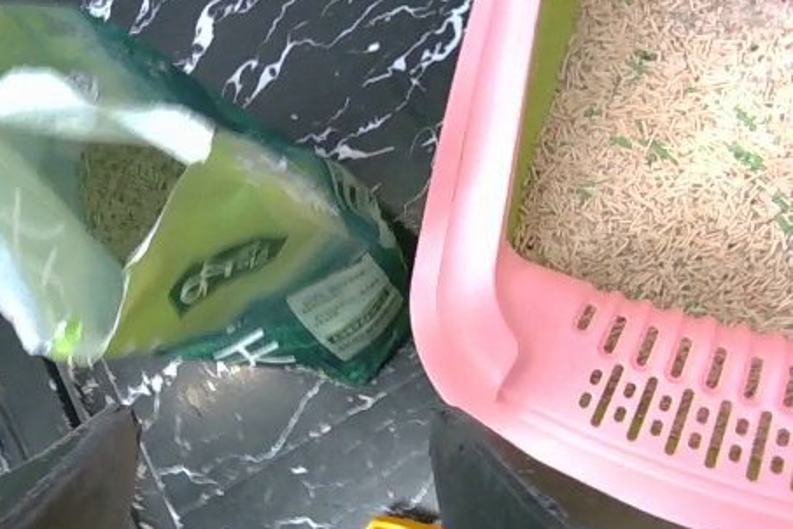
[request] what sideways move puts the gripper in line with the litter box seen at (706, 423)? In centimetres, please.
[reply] About 15 centimetres to the right.
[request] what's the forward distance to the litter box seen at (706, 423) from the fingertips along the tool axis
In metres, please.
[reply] Still 0.05 metres.
